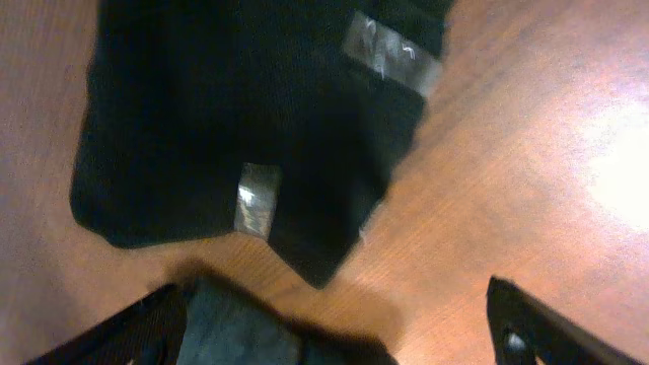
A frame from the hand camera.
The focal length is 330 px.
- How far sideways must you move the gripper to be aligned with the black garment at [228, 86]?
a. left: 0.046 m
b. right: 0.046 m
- a
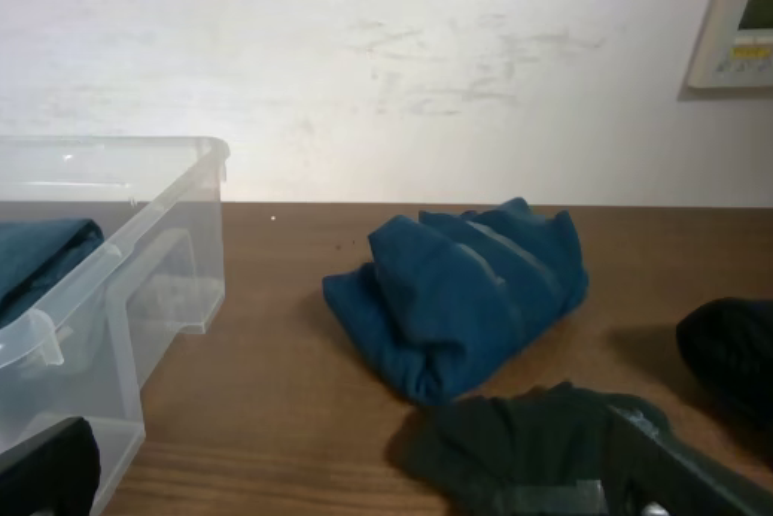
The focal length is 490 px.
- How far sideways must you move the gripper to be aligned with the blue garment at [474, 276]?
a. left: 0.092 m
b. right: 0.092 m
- b
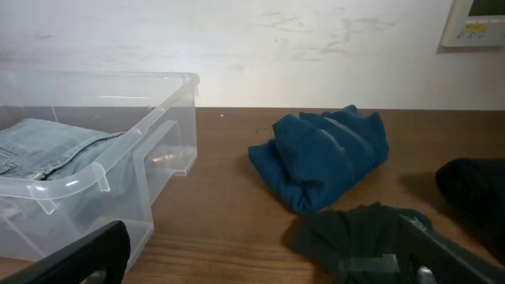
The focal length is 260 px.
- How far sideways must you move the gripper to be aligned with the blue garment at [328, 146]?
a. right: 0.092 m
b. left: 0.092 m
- a
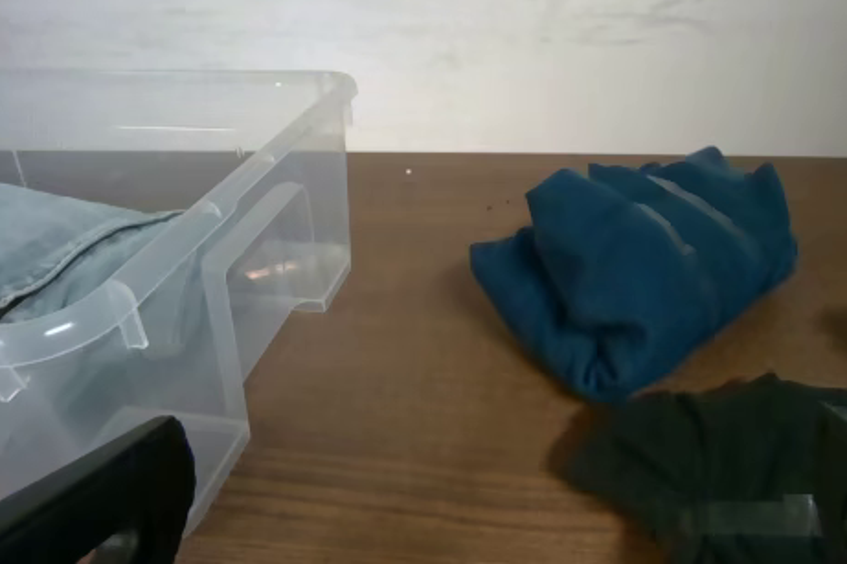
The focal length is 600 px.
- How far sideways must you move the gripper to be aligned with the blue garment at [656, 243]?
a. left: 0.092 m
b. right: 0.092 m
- b
